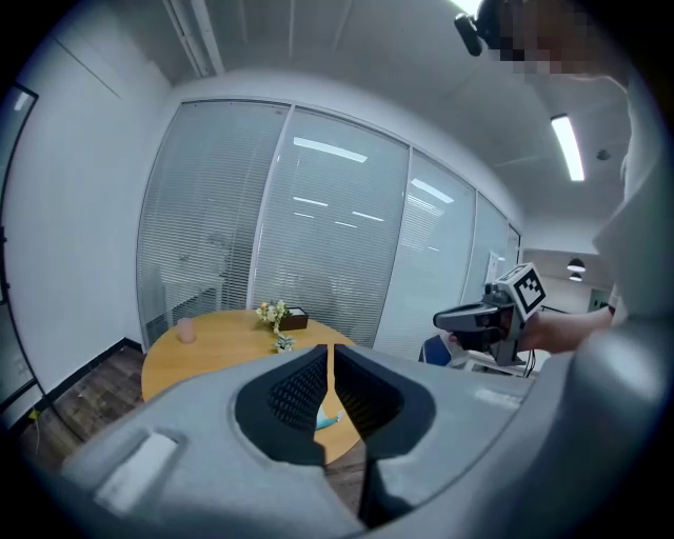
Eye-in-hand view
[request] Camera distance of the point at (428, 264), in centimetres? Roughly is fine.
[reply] It's roughly 150 centimetres from the lens.
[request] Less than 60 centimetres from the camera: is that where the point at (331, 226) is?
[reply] No.
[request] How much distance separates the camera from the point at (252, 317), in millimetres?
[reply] It's roughly 958 millimetres from the lens.
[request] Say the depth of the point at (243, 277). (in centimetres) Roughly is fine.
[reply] It's 109 centimetres away.
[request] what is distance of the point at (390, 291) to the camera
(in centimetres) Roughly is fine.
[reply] Its depth is about 141 centimetres.
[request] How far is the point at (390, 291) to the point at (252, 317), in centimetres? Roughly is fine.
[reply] About 116 centimetres.
